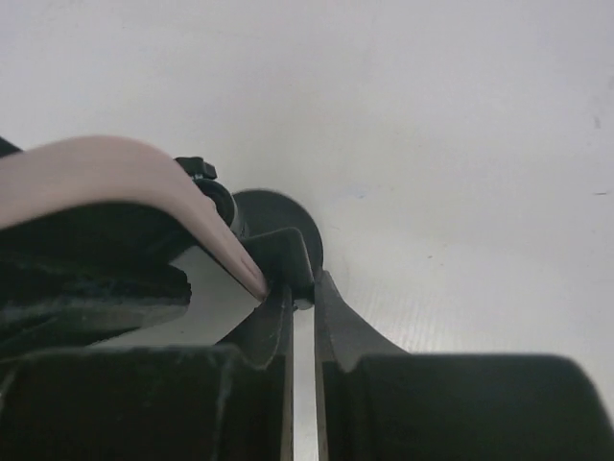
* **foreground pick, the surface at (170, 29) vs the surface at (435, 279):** The surface at (435, 279).
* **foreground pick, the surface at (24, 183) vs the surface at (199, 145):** The surface at (24, 183).
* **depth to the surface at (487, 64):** 359 millimeters.
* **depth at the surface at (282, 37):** 376 millimeters.
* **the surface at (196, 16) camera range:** 386 millimeters.
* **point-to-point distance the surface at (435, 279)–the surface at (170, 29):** 360 millimeters.
